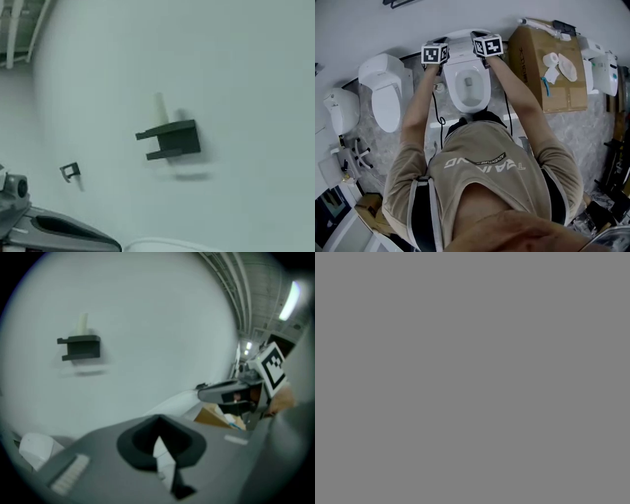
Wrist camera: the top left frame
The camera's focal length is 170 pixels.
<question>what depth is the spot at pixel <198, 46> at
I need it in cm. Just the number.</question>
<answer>47.1</answer>
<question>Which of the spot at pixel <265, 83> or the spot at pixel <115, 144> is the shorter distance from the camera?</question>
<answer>spot at pixel <265, 83></answer>
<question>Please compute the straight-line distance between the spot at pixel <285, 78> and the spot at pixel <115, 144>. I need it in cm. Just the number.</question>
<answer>71.4</answer>
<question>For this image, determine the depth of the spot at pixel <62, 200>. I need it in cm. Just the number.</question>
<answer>205.6</answer>
